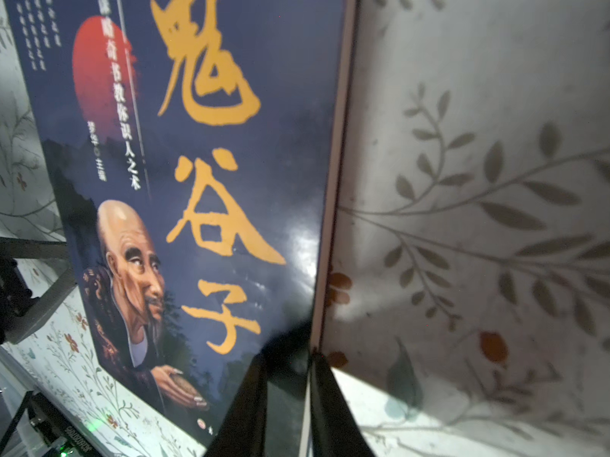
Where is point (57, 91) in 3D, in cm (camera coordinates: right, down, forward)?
(-10.4, -5.3, 10.1)

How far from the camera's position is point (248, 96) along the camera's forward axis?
0.067 metres

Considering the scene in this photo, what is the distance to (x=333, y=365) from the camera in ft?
0.322

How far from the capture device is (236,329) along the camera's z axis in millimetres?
96

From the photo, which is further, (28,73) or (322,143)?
(28,73)

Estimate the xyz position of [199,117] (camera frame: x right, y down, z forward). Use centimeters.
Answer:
(-3.2, -3.1, 7.5)

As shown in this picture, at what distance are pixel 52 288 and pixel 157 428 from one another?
11.9 centimetres

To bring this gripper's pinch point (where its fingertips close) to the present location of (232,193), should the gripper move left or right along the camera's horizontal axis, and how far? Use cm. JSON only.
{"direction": "left", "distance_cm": 1.8}

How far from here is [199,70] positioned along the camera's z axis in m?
0.070

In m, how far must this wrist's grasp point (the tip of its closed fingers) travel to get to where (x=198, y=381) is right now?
0.053

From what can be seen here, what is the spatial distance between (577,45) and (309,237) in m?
0.065

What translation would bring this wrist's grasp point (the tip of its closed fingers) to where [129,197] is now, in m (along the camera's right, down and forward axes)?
(-0.067, -0.061, 0.004)

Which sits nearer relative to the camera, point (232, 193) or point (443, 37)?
point (443, 37)

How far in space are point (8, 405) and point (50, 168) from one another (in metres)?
0.587

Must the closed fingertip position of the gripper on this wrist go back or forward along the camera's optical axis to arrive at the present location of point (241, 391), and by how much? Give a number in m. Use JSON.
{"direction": "back", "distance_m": 0.021}

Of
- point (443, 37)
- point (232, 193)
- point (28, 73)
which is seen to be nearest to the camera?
point (443, 37)

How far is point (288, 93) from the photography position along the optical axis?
63 millimetres

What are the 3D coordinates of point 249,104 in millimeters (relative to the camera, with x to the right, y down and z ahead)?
(-15, -31, 67)

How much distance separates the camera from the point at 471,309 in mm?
72

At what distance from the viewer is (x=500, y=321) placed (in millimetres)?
70

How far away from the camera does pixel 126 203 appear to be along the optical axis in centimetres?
10.2

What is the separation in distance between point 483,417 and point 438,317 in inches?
1.27

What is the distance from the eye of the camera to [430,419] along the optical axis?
8.8 centimetres

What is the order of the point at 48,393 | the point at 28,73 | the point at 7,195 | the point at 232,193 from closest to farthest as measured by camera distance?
the point at 232,193 < the point at 28,73 < the point at 7,195 < the point at 48,393

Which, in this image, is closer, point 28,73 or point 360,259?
point 360,259

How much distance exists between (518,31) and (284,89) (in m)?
0.049

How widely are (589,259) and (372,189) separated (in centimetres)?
4.8
